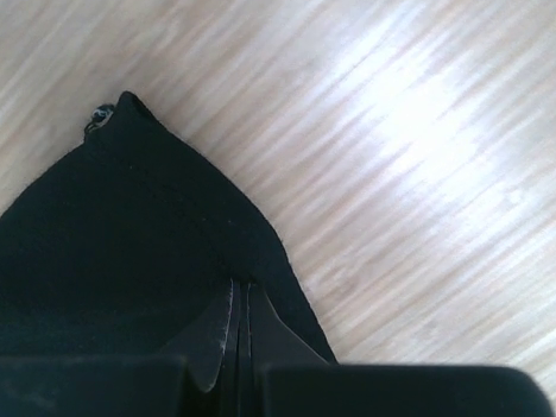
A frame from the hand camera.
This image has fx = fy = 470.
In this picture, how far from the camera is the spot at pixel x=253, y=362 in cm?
Around 8.0 cm
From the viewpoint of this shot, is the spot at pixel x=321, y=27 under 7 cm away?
No
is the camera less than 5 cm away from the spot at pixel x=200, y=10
No
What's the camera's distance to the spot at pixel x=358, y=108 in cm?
Around 13.9 cm
